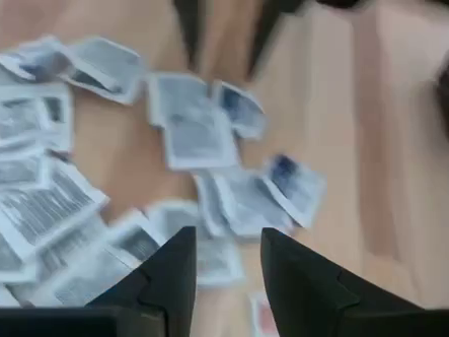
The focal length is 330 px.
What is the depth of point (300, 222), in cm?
21.9
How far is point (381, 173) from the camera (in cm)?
25.9
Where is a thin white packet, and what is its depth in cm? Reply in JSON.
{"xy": [33, 216], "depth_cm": 17.7}
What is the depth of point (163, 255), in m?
0.082
